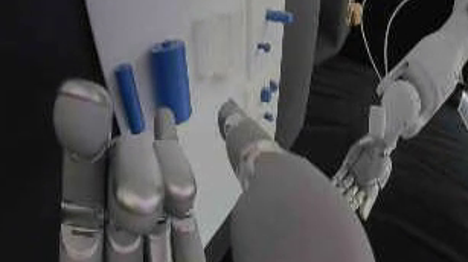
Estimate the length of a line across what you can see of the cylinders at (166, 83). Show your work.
True size ≈ 3.3 cm
Endpoints: (153, 85), (188, 80)
Size in the image = √((188 − 153)² + (85 − 80)²) = 35 px
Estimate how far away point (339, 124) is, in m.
1.642
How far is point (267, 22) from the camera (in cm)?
32.2
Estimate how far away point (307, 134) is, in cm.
159.9
